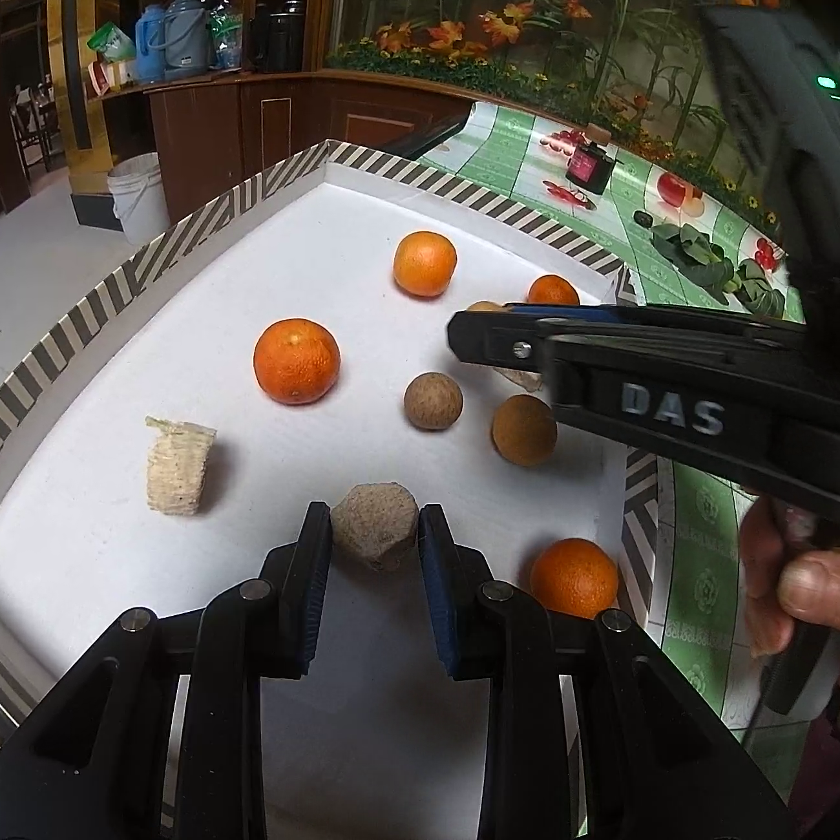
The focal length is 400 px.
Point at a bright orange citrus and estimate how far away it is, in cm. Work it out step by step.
Location: (297, 360)
Edges: (253, 361), (340, 361)
Apparent span = 340 − 253 = 87 px
Real span ≈ 3.1 cm
Distance from the camera = focal length × real span ÷ apparent span = 400 × 3.1 ÷ 87 = 14.3 cm
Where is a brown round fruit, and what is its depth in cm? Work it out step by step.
Location: (523, 421)
Edges: (524, 394), (524, 466)
Apparent span = 466 − 394 = 72 px
Real span ≈ 2.8 cm
Distance from the camera = focal length × real span ÷ apparent span = 400 × 2.8 ÷ 72 = 15.6 cm
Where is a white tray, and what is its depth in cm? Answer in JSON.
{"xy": [397, 756], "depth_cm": 9.0}
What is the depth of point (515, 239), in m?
0.235
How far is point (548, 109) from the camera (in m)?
0.862
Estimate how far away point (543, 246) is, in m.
0.230
